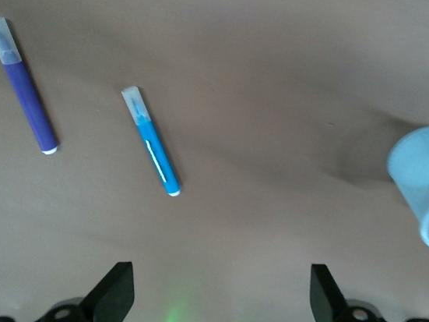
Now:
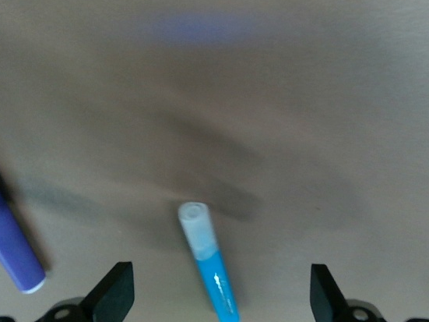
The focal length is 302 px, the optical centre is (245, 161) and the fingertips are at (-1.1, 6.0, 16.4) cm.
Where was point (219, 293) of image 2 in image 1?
[154, 157]
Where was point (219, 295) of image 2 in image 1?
[155, 159]
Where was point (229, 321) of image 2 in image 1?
[170, 186]
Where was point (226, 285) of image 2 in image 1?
[159, 152]
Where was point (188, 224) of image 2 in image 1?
[127, 98]
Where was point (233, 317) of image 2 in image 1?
[173, 184]
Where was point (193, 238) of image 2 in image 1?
[132, 108]
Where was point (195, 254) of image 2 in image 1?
[134, 120]
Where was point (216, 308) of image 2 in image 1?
[157, 171]
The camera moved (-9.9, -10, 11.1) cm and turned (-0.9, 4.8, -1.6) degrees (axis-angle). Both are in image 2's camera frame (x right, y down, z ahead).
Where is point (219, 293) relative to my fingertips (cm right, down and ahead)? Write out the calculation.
In image 1: (154, 157)
Lens distortion: small
Without the rotation = (154, 157) rotated by (0.9, -4.8, 1.6) degrees = (126, 149)
Shift in y = 149 - 293 = -144 px
Pixels from centre = 149 - 161 = -12 px
Depth = (focal length × move down - pixels from centre × move ahead) / shift = (302 × (-10) - (-12) × 11.1) / (-144) = (-3020 - (-133.2)) / (-144) = -2886.8 / (-144) = 20.0 cm
Right of the camera = (x - centre x) × depth / focal length = (219 - 245) × 20.0 / 302 = -1.7 cm
Down from the camera = (y - centre y) × depth / focal length = (293 - 161) × 20.0 / 302 = 8.7 cm
From the fingertips = (right, down, depth) - fingertips = (-1.7, 8.7, 20.0) - (-1.1, 6.0, 16.4) = (-0.6, 2.7, 3.6) cm
Between the fingers? no
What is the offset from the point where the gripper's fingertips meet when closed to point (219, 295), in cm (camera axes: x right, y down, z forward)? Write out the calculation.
In image 1: (155, 159)
Lens distortion: small
Without the rotation = (155, 159) rotated by (0.9, -4.8, 1.6) degrees = (127, 151)
Shift in y = 151 - 295 = -144 px
Pixels from centre = 151 - 161 = -10 px
Depth = (focal length × move down - pixels from centre × move ahead) / shift = (302 × (-10) - (-10) × 11.1) / (-144) = (-3020 - (-111)) / (-144) = -2909 / (-144) = 20.2 cm
Right of the camera = (x - centre x) × depth / focal length = (219 - 245) × 20.2 / 302 = -1.7 cm
Down from the camera = (y - centre y) × depth / focal length = (295 - 161) × 20.2 / 302 = 9.0 cm
From the fingertips = (right, down, depth) - fingertips = (-1.7, 9.0, 20.2) - (-1.1, 6.0, 16.4) = (-0.6, 3.0, 3.8) cm
Between the fingers? no
